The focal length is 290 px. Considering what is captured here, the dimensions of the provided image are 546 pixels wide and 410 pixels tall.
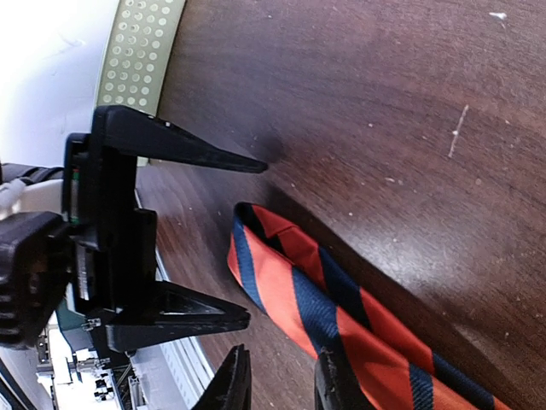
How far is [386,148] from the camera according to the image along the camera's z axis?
0.102 meters

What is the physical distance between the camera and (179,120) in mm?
273

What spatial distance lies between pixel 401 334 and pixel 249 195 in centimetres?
11.6

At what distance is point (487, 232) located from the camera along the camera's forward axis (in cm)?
7.2

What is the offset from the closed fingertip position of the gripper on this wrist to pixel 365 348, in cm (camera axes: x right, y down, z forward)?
(2.7, -0.6, -0.8)

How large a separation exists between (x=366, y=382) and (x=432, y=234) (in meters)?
0.055

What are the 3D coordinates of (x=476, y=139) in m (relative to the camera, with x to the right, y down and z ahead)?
(0.063, -0.020, 0.075)

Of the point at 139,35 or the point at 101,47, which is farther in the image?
the point at 101,47

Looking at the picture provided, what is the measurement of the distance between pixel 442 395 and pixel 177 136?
0.465 ft

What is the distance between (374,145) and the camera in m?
0.106

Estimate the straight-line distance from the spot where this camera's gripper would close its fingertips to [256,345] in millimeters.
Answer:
88

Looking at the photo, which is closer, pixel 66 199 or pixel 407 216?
pixel 407 216

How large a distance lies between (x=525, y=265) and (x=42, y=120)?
25.23 inches

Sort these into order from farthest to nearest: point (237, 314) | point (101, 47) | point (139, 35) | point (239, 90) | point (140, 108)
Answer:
1. point (101, 47)
2. point (140, 108)
3. point (139, 35)
4. point (239, 90)
5. point (237, 314)

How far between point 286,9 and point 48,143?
532 millimetres

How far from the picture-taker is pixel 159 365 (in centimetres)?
37.0

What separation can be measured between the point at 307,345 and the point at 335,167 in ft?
0.246

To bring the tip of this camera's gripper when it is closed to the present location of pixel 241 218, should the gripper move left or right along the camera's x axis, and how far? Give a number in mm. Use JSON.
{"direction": "left", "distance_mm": 19}

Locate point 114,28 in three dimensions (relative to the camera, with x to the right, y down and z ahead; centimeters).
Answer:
(-18.6, -20.0, 25.3)

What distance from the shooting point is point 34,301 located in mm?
68

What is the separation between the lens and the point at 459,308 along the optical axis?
7.8 centimetres

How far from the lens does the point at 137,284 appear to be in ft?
0.548

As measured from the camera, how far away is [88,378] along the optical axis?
2321mm

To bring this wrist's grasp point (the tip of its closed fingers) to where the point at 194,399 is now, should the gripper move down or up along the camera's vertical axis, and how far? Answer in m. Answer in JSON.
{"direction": "down", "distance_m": 0.162}

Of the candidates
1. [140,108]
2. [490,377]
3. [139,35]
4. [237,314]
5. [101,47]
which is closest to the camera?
[490,377]

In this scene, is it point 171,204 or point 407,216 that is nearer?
point 407,216

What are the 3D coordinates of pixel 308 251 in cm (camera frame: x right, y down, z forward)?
(1.4, 2.1, 12.7)
